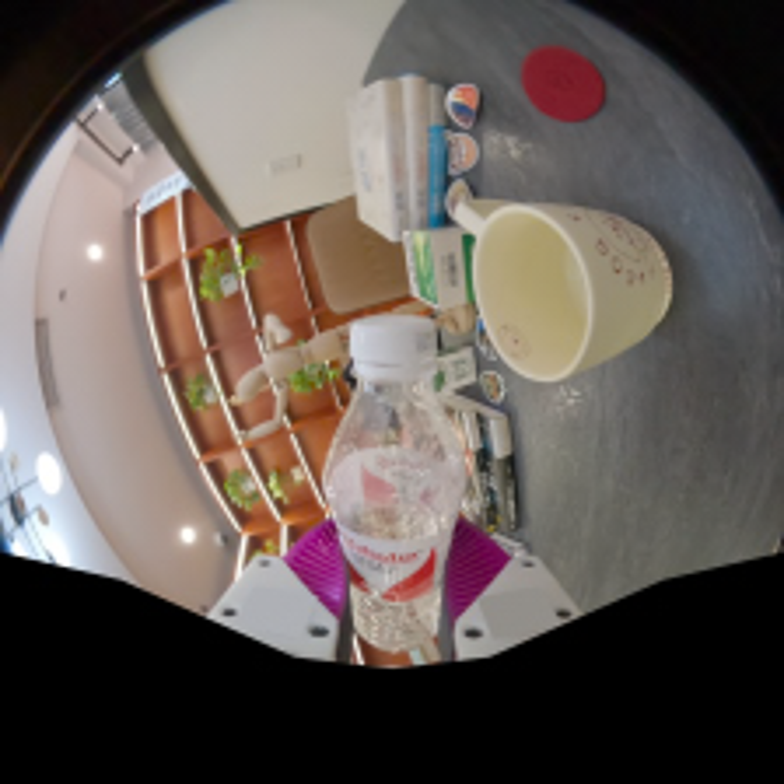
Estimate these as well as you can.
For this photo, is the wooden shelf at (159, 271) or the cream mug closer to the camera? The cream mug.
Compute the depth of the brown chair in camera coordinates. 92.5 cm.
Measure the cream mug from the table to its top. 11.3 cm.
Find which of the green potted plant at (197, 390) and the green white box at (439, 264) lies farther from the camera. The green potted plant.
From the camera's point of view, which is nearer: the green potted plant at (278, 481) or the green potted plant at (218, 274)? The green potted plant at (218, 274).
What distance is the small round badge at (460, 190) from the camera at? 30.2 cm.
